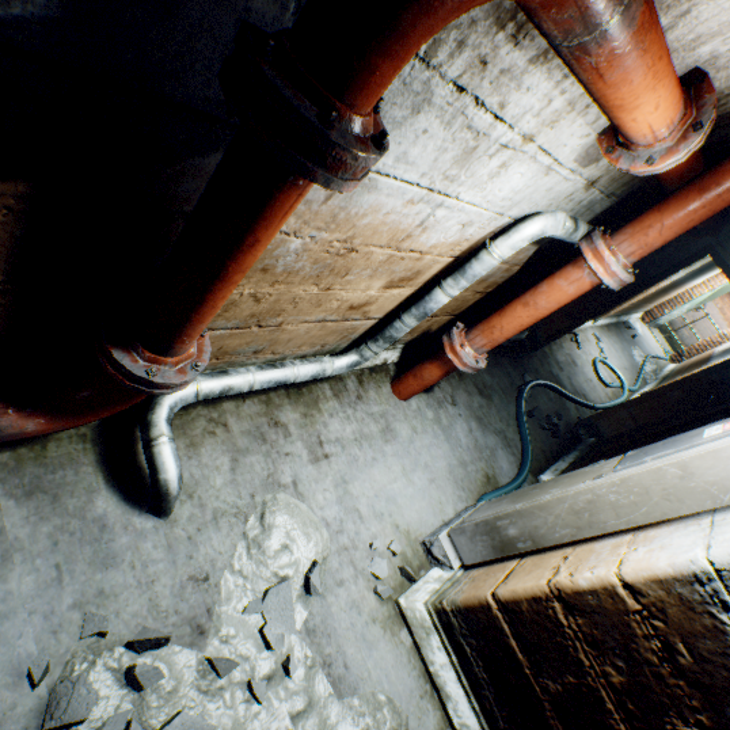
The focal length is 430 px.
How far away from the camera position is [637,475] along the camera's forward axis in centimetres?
219

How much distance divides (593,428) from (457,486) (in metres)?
3.10

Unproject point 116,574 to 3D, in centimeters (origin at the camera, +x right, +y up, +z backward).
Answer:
(-106, -89, -176)

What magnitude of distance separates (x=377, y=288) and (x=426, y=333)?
58.5 inches

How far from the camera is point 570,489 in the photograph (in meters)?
2.43

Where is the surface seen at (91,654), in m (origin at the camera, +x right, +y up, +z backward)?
(-1.04, -1.10, -1.57)

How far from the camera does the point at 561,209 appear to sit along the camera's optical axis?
102 inches

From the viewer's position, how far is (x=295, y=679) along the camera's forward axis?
2.00 meters

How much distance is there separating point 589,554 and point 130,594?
2.18 m

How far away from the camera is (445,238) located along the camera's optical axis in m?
2.22

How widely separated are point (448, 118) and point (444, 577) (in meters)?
2.61

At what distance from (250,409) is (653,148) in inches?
91.3

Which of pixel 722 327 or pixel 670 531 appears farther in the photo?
pixel 722 327

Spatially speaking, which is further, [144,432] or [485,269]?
[485,269]

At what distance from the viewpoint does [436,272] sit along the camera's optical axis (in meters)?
2.59

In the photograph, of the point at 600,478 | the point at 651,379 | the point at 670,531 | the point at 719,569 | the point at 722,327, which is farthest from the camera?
the point at 722,327

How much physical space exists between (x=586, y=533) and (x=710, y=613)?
651mm

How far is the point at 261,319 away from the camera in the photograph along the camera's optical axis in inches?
82.1

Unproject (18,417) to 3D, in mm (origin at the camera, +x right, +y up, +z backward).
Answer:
(-1269, -191, -1509)

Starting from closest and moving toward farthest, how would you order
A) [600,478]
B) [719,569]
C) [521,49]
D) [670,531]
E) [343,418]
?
[521,49] → [719,569] → [670,531] → [600,478] → [343,418]

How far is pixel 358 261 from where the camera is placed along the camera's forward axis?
2.01 m

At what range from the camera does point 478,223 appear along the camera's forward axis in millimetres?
2242

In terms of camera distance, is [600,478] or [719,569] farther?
[600,478]
